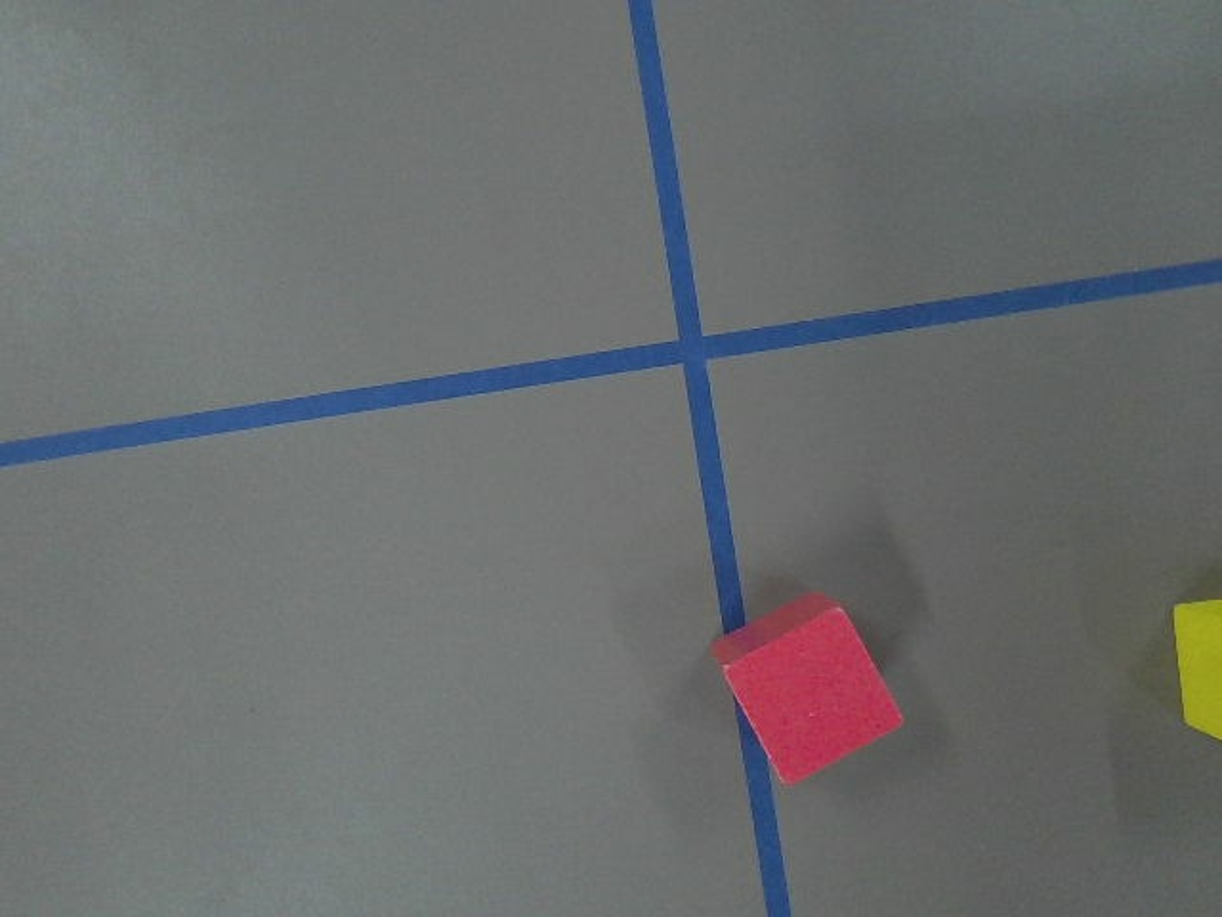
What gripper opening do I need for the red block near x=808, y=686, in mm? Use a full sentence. The real width of the red block near x=808, y=686 is roughly 51 mm.
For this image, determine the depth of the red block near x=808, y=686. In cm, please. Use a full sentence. The range from the camera to the red block near x=808, y=686 is 34 cm.
